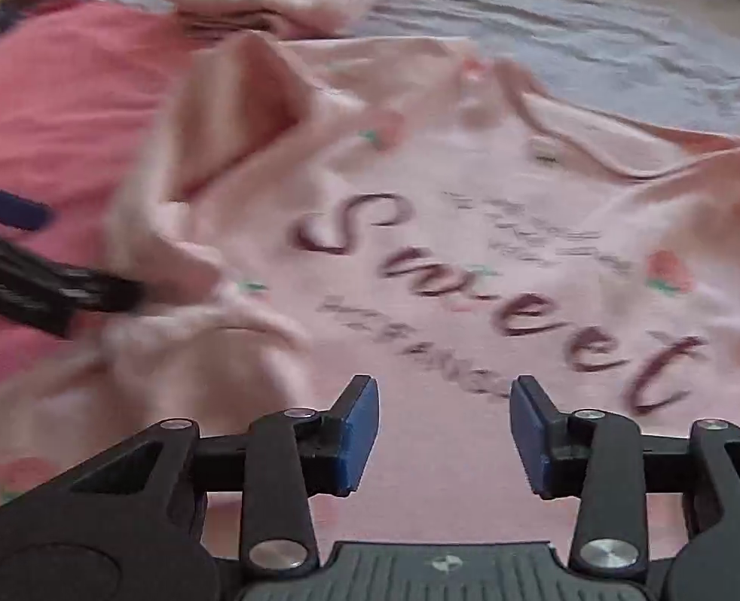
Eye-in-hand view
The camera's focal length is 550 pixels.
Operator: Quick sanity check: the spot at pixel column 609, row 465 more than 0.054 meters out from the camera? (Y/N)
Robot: Y
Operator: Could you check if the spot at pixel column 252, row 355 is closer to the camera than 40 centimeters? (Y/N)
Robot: Y
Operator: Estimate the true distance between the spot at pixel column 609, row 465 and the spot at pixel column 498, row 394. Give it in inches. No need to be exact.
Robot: 6 inches
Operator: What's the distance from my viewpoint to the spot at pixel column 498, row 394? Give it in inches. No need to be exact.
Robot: 9 inches
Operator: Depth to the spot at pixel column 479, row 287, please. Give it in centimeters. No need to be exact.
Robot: 27 centimeters
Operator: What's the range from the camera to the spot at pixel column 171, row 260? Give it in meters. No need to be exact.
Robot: 0.25 meters
